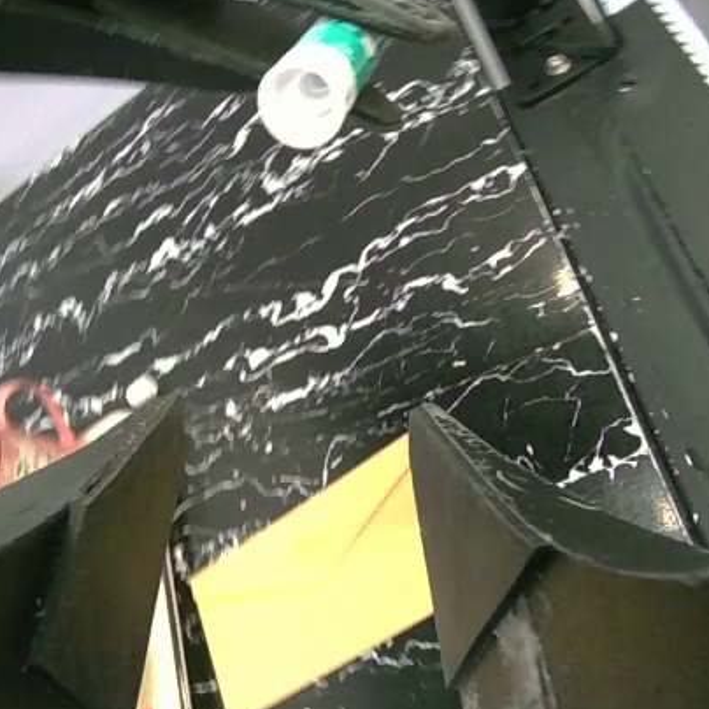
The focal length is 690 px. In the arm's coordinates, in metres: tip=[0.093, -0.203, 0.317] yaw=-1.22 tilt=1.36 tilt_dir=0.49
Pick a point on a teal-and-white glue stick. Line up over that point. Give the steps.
Teal-and-white glue stick: pixel (306, 95)
Where the gripper would land: (602, 570)
Error right in the picture ≈ 0.019 m (measured parallel to the ground, though from here the point appears left of the landing spot)
Error up in the picture ≈ 0.066 m
Picture right, in the arm's axes = (cos(yaw), sin(yaw)) = (cos(-1.22), sin(-1.22)) = (0.344, -0.939)
Picture up, in the arm's axes = (-sin(yaw), cos(yaw)) = (0.939, 0.344)
Move = error right * picture right + error up * picture up = 0.019 * (0.344, -0.939) + 0.066 * (0.939, 0.344) = (0.069, 0.005) m
Target = tip + move = (0.093, -0.203) + (0.069, 0.005) = (0.162, -0.198) m
Distance to move = sqrt(0.069^2 + 0.005^2) = 0.069 m
Lined up before the move (within 0.02 m)? 0.069 >= 0.02, so no
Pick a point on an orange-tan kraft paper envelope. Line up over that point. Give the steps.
Orange-tan kraft paper envelope: pixel (329, 581)
Where the gripper would land: (602, 570)
Error right in the picture ≈ -0.180 m
Error up in the picture ≈ 0.004 m
Picture right, in the arm's axes = (cos(yaw), sin(yaw)) = (cos(-1.22), sin(-1.22)) = (0.344, -0.939)
Picture up, in the arm's axes = (-sin(yaw), cos(yaw)) = (0.939, 0.344)
Move = error right * picture right + error up * picture up = -0.180 * (0.344, -0.939) + 0.004 * (0.939, 0.344) = (-0.058, 0.170) m
Target = tip + move = (0.093, -0.203) + (-0.058, 0.170) = (0.035, -0.033) m
Distance to move = sqrt((-0.058)^2 + 0.170^2) = 0.180 m
Lined up before the move (within 0.02 m)? 0.180 >= 0.02, so no
